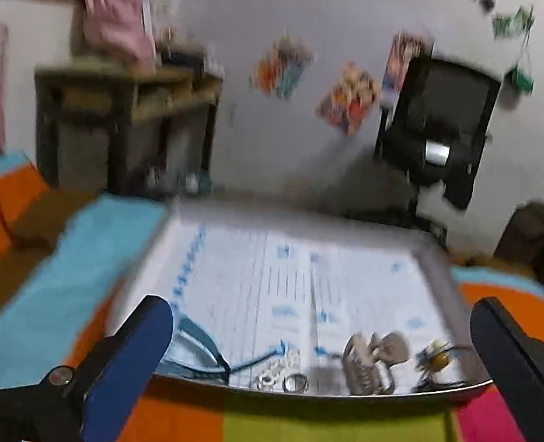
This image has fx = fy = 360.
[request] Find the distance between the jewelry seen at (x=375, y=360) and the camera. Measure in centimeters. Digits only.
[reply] 27.7
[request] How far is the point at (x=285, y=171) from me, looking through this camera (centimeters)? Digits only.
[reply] 221.9
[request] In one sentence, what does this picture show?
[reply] It shows a robot gripper's view of a white tray of small accessories on a colourful surface, with a room blurred in the background.
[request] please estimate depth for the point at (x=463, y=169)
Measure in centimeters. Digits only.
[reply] 153.2
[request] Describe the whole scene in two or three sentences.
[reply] A shallow white tray holding small accessories, including a ring, a beige hair clip and blue band-like items, sits on a surface covered with brightly coloured stripes or patches. Two dark gripper fingers reach in from the lower left and right edges. Behind the tray, out of focus, are a black office chair, a dark wooden desk or table, and a pale wall with colourful decorations.
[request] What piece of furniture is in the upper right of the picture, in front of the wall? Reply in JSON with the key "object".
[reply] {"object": "black office chair"}
